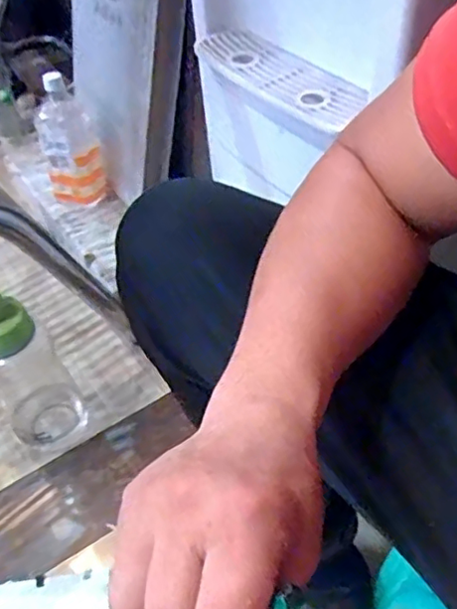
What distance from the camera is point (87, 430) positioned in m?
0.876

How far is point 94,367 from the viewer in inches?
38.35

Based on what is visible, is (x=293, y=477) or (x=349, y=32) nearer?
(x=293, y=477)

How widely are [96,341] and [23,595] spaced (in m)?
0.430

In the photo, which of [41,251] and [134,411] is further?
[134,411]

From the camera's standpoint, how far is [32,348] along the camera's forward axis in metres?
0.732

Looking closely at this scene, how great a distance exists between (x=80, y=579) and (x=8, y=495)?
0.556 feet

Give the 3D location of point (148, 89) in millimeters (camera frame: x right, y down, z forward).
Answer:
(-132, -347, 1032)

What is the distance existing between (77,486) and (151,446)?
118 mm

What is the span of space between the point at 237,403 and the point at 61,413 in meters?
0.652

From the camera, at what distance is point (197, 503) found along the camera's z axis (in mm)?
218

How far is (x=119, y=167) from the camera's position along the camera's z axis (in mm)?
1143

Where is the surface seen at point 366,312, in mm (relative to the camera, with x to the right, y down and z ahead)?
(81, 6, 357)

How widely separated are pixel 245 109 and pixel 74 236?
1.841ft

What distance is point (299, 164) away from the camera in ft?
1.950

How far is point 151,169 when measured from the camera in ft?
3.674

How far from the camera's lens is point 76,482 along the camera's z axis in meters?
0.822

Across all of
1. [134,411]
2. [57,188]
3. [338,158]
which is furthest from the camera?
[57,188]

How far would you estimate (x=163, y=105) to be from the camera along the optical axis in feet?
3.459

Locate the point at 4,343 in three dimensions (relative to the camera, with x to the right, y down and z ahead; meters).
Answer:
(-0.264, 0.047, 0.704)

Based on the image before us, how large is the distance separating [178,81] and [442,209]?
78.4 cm

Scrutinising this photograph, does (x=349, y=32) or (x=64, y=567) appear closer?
(x=349, y=32)

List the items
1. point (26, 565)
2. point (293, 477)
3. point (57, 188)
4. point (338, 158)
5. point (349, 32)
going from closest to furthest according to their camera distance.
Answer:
point (293, 477)
point (338, 158)
point (349, 32)
point (26, 565)
point (57, 188)
